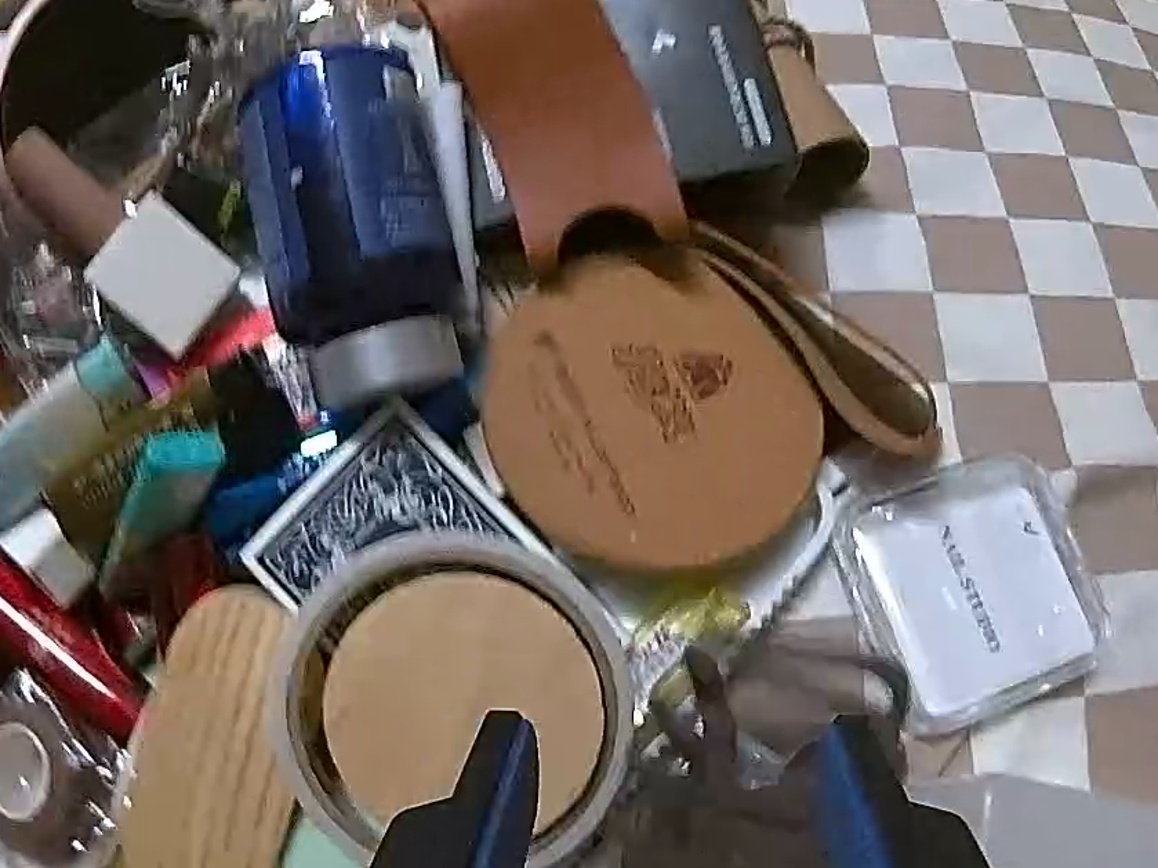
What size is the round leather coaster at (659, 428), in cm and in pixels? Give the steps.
True size ≈ 9.6 cm
Opposite edges: (596, 257), (709, 577)
Size in the image = √((709 − 596)² + (577 − 257)²) = 339 px
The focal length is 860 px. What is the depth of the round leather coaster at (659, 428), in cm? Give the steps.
Distance = focal length × true size / size in the image = 860 × 9.6 / 339 = 24.4 cm
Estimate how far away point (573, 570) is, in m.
0.227
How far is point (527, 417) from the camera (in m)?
0.218
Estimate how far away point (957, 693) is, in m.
0.231
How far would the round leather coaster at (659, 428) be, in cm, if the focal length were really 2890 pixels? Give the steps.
Distance = focal length × true size / size in the image = 2890 × 9.6 / 339 = 81.8 cm
